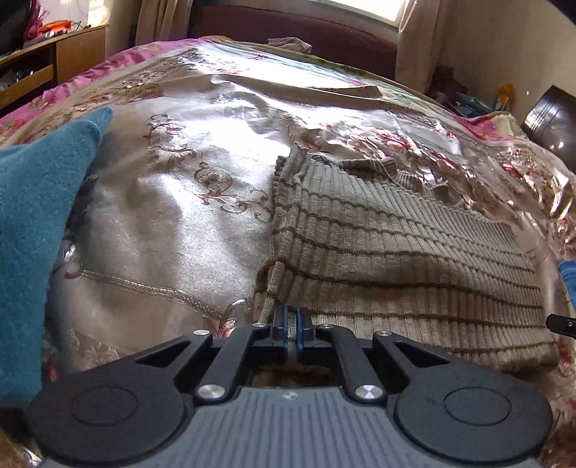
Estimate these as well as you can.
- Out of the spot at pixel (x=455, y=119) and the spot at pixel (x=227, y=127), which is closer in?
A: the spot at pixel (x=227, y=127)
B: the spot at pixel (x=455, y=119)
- A: the spot at pixel (x=227, y=127)
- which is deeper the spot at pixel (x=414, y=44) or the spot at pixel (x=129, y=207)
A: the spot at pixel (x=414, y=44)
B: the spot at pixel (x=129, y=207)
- A: the spot at pixel (x=414, y=44)
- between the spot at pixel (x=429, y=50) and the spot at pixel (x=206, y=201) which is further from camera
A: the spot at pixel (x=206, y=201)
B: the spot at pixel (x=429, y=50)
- B: the spot at pixel (x=429, y=50)
